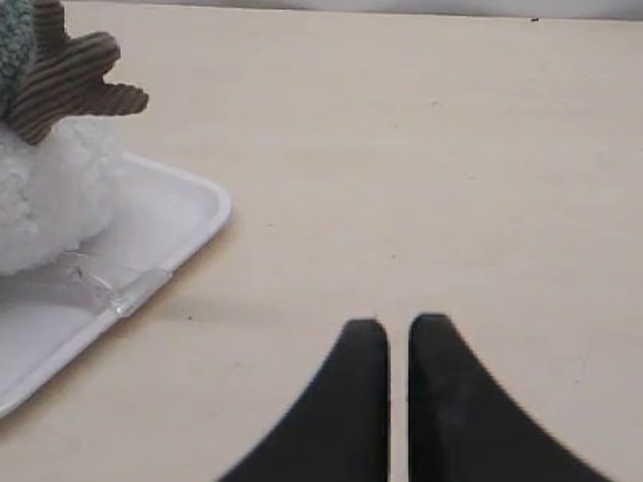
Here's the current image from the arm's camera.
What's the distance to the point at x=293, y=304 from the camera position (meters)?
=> Approximately 0.413 m.
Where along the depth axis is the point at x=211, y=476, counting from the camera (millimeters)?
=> Looks like 333 mm.
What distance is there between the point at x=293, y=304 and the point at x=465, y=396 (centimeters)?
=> Estimated: 32.4 cm.
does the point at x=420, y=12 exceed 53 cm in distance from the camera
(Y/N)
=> Y.
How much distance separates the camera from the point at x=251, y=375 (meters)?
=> 0.375 m or so.
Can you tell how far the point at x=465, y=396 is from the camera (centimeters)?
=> It's roughly 9.0 cm from the lens.
